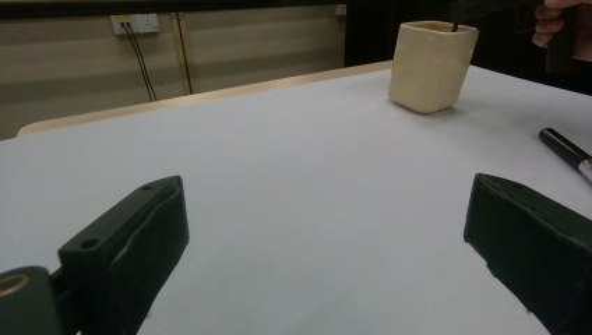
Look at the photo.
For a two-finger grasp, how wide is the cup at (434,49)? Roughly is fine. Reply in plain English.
About 96 millimetres.

